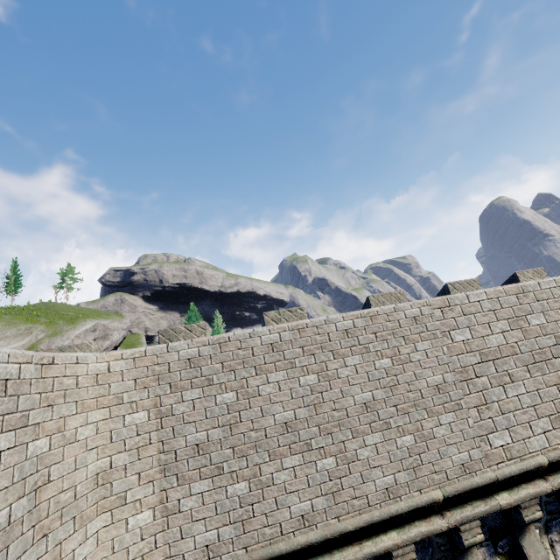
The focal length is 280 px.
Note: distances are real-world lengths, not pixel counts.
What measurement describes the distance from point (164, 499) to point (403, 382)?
339cm

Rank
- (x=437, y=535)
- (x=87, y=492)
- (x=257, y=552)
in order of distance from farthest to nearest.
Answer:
1. (x=437, y=535)
2. (x=257, y=552)
3. (x=87, y=492)

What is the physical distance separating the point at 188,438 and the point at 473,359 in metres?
4.28

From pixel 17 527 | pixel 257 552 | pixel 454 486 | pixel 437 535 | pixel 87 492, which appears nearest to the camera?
pixel 17 527

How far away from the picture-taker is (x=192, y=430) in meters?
3.46

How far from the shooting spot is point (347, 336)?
4.14 meters

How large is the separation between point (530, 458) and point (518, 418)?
0.51 metres

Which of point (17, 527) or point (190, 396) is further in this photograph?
point (190, 396)

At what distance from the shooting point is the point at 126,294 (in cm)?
7594

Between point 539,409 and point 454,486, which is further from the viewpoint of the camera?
point 539,409

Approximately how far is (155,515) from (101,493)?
2.10ft

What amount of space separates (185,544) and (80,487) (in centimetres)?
132

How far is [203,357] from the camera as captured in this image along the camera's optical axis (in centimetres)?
374

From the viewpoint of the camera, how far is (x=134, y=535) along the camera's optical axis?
299cm

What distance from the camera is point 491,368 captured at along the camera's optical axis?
4324 mm

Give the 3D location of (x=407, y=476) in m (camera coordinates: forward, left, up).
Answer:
(3.67, -1.67, -2.57)

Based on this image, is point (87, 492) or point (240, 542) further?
point (240, 542)

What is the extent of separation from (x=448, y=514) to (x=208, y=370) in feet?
12.2

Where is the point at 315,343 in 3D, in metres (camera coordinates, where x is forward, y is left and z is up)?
(4.03, -0.51, -0.91)

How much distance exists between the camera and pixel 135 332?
242 ft

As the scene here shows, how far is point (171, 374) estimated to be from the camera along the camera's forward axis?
362 cm

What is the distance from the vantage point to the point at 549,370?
14.7 ft

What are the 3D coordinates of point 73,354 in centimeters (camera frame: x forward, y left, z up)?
(305, 224, -81)
